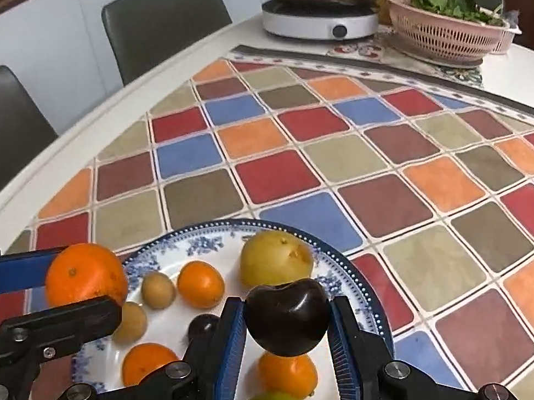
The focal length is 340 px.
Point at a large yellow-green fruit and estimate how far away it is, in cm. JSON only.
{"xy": [273, 257], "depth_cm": 20.8}
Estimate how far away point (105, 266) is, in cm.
13.2
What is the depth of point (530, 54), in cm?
67.1
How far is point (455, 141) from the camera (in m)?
0.36
